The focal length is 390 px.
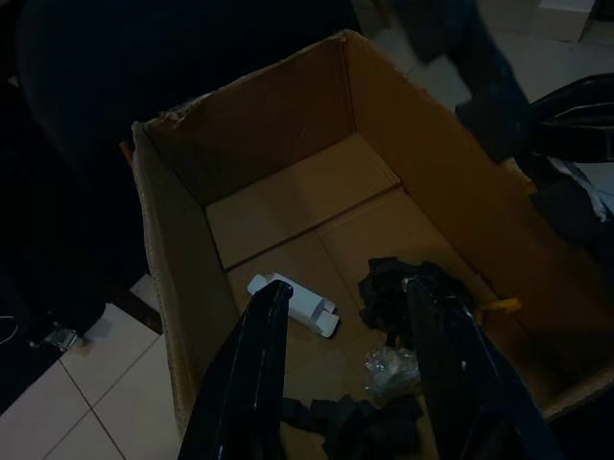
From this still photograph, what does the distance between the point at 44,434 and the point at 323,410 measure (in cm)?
89.3

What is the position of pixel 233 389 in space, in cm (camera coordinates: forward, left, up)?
(6.9, 1.4, -2.8)

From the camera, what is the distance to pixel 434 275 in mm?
402

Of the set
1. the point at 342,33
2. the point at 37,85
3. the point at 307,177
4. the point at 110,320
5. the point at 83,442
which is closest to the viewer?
the point at 37,85

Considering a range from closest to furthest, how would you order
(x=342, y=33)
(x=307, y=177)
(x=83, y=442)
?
(x=342, y=33) < (x=307, y=177) < (x=83, y=442)

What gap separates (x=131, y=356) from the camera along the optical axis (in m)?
0.96

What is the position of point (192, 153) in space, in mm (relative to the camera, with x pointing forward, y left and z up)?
(531, 162, 104)

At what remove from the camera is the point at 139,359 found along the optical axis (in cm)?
95.3

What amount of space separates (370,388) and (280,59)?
40.9cm

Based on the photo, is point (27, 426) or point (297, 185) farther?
point (27, 426)

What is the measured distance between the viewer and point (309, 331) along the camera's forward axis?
1.525ft

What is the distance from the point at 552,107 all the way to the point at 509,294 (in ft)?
0.89

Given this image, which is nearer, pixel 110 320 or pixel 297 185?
pixel 297 185

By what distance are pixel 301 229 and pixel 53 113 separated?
0.33 metres

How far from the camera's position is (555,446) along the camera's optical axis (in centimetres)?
6.0

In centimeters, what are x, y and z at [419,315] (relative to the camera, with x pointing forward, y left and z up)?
(10.0, -2.7, -2.1)

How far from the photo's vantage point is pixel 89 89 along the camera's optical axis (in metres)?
0.46

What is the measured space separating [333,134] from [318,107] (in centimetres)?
6.0

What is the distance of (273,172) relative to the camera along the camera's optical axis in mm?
614

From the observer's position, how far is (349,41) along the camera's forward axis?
0.51 meters

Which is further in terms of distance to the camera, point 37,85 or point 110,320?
point 110,320

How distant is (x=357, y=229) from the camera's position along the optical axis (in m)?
0.53

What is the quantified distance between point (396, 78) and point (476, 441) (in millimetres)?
431
